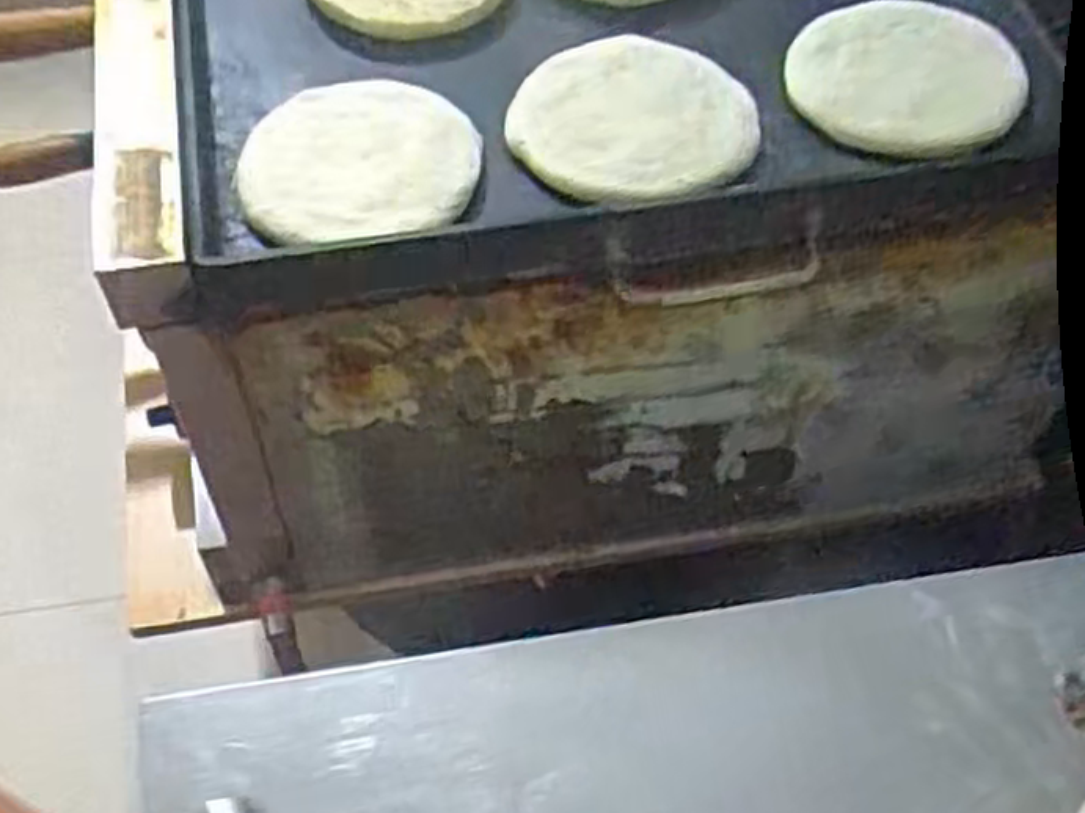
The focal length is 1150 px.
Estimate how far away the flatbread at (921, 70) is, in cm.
64.1
